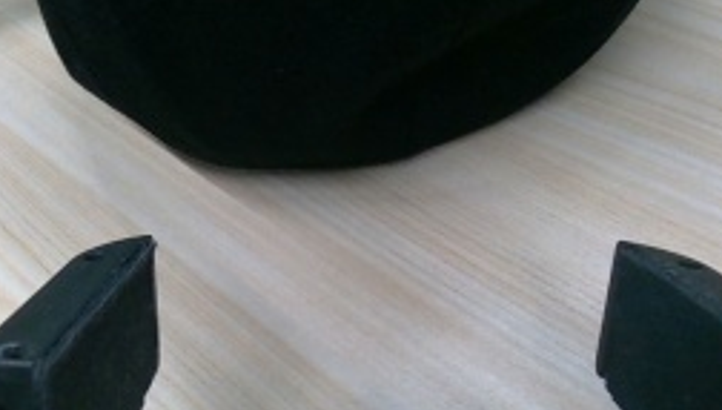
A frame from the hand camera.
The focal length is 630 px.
Query: Where along the depth axis is the cap at (356,12), counting from the camera? Tell me briefly.
Result: The cap at (356,12) is at a depth of 131 millimetres.
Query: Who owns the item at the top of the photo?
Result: Can't tell from the photo.
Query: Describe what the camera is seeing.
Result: A black item with a curved lower edge rests on a pale surface with a streaky wood-grain look, and only part of it is in view. Two dark gripper fingers reach in from the lower left and lower right corners, with nothing held between them.
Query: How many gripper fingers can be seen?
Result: There are two gripper fingers in view.
